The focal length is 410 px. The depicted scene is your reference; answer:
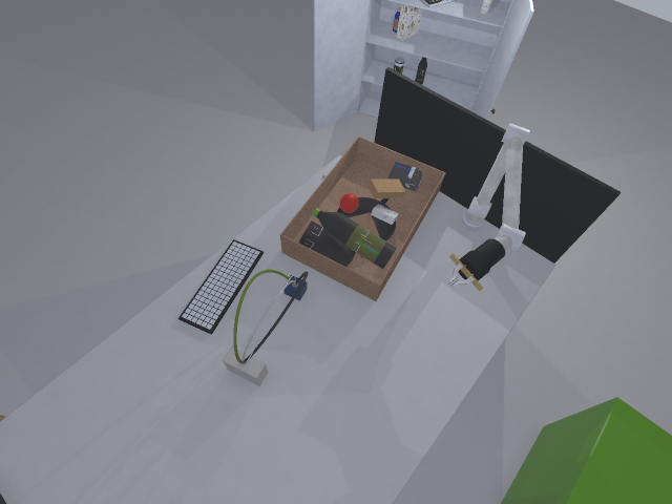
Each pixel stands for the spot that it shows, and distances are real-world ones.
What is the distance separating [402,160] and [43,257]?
2.088 m

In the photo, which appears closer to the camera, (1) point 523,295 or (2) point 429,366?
(2) point 429,366

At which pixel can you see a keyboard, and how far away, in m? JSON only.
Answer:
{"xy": [221, 287], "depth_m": 1.465}

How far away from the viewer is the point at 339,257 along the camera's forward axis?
4.885 feet

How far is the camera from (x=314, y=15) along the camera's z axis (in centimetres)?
231.9

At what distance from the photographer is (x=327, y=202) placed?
171.0 cm

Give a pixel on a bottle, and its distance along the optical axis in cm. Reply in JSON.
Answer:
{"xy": [356, 237], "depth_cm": 140.7}

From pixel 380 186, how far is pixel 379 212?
10.2cm

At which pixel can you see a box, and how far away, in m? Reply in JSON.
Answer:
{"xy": [386, 188], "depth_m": 1.578}

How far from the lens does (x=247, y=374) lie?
123.4cm

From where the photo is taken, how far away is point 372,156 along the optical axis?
1806 millimetres

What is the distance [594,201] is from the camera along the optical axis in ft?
4.898

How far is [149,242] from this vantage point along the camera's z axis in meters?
2.447

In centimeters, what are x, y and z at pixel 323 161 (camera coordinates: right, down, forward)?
(-8.4, -63.0, 286.6)

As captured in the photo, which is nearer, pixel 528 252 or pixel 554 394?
pixel 528 252

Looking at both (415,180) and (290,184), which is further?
(290,184)

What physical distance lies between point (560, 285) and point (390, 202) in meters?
1.343

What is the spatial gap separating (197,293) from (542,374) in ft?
5.739

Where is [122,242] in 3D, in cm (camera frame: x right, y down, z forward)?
(-126.0, -5.9, 243.9)

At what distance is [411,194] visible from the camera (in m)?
1.752
